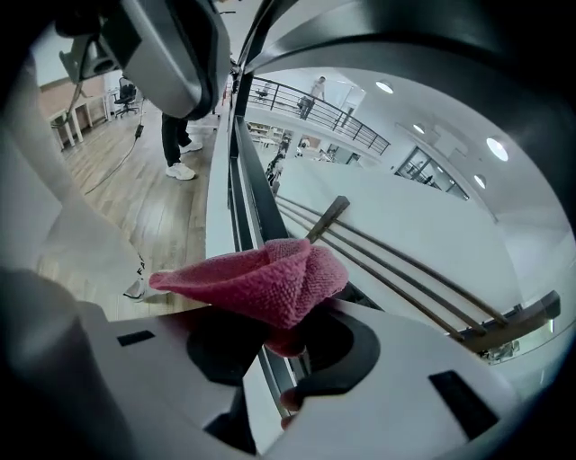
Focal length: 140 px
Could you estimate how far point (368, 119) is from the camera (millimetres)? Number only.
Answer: 4529
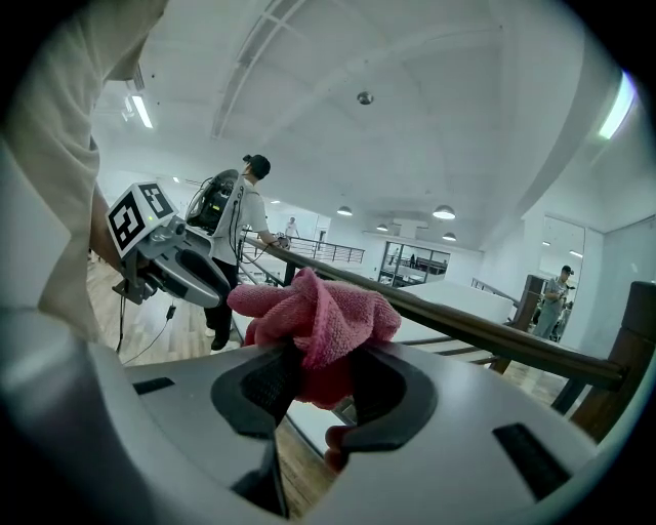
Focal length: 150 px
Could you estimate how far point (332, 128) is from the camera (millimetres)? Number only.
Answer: 2983
